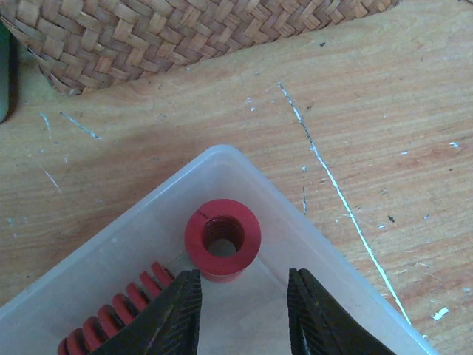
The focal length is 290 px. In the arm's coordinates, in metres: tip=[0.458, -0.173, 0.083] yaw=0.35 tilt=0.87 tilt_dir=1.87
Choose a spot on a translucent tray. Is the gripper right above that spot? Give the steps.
Translucent tray: pixel (244, 321)
Where the gripper would land: (237, 293)
Error right in the picture ≈ 0.003 m
Error up in the picture ≈ -0.014 m
Picture right, in the arm's axes = (cos(yaw), sin(yaw)) = (cos(0.35), sin(0.35)) = (0.939, 0.343)
Picture up, in the arm's axes = (-sin(yaw), cos(yaw)) = (-0.343, 0.939)
Move = error right * picture right + error up * picture up = 0.003 * (0.939, 0.343) + (-0.014) * (-0.343, 0.939) = (0.008, -0.012) m
Target = tip + move = (0.458, -0.173) + (0.008, -0.012) = (0.466, -0.185) m
Length of the move = sqrt(0.008^2 + (-0.012)^2) = 0.014 m
Lined up (within 0.02 m)? 0.014 < 0.02, so yes
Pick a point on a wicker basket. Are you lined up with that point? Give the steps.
Wicker basket: pixel (91, 44)
Where the gripper would land: (237, 293)
Error right in the picture ≈ -0.083 m
Error up in the picture ≈ 0.125 m
Picture right, in the arm's axes = (cos(yaw), sin(yaw)) = (cos(0.35), sin(0.35)) = (0.939, 0.343)
Picture up, in the arm's axes = (-sin(yaw), cos(yaw)) = (-0.343, 0.939)
Move = error right * picture right + error up * picture up = -0.083 * (0.939, 0.343) + 0.125 * (-0.343, 0.939) = (-0.121, 0.089) m
Target = tip + move = (0.458, -0.173) + (-0.121, 0.089) = (0.337, -0.084) m
Length of the move = sqrt((-0.121)^2 + 0.089^2) = 0.150 m
Lined up (within 0.02 m)? 0.150 >= 0.02, so no
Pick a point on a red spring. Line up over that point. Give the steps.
Red spring: pixel (99, 328)
Where the gripper would land: (237, 293)
Error right in the picture ≈ -0.061 m
Error up in the picture ≈ -0.016 m
Picture right, in the arm's axes = (cos(yaw), sin(yaw)) = (cos(0.35), sin(0.35)) = (0.939, 0.343)
Picture up, in the arm's axes = (-sin(yaw), cos(yaw)) = (-0.343, 0.939)
Move = error right * picture right + error up * picture up = -0.061 * (0.939, 0.343) + (-0.016) * (-0.343, 0.939) = (-0.052, -0.036) m
Target = tip + move = (0.458, -0.173) + (-0.052, -0.036) = (0.406, -0.209) m
Length of the move = sqrt((-0.052)^2 + (-0.036)^2) = 0.063 m
Lined up already (within 0.02 m)? 0.063 >= 0.02, so no
